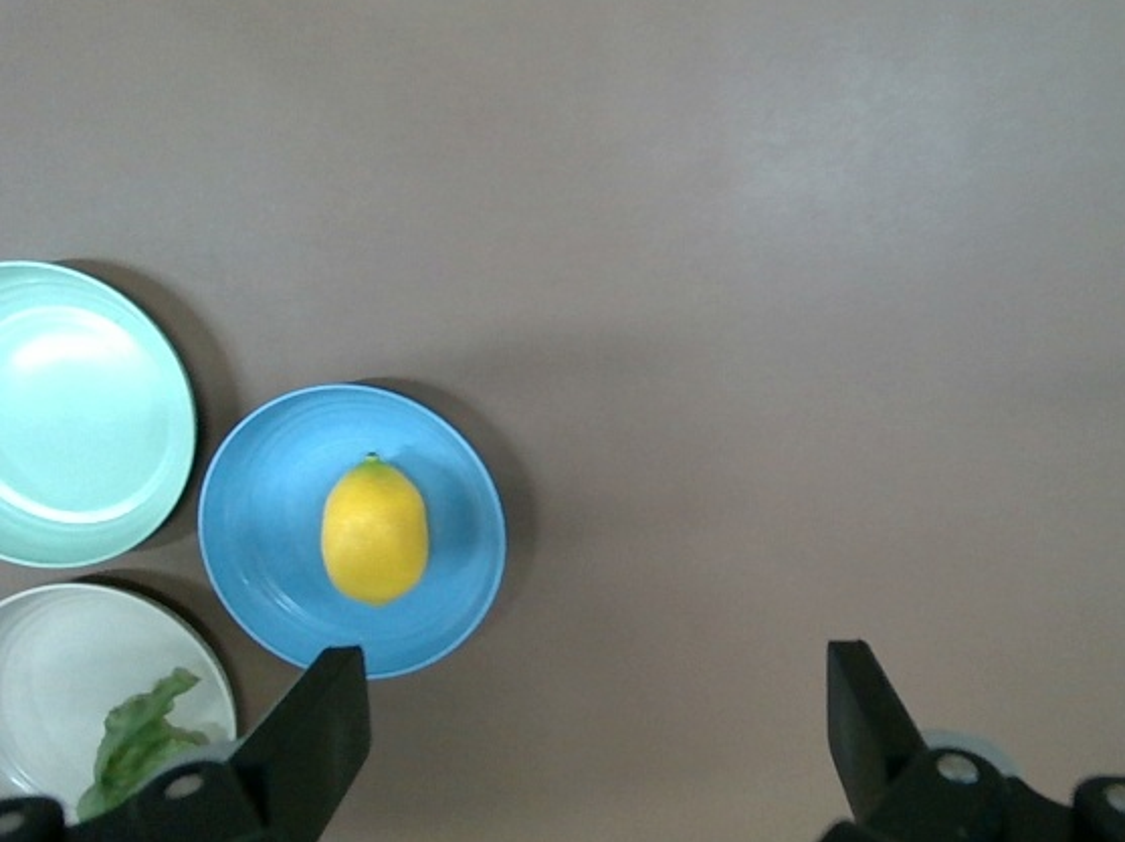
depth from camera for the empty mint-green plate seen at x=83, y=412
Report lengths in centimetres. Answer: 50.6 cm
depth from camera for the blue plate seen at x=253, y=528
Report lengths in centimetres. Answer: 50.3 cm
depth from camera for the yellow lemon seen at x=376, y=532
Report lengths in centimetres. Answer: 45.4 cm
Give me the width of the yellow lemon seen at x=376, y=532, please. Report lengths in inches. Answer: 2.7 in
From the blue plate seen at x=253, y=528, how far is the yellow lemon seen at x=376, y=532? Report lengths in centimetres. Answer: 11.0 cm
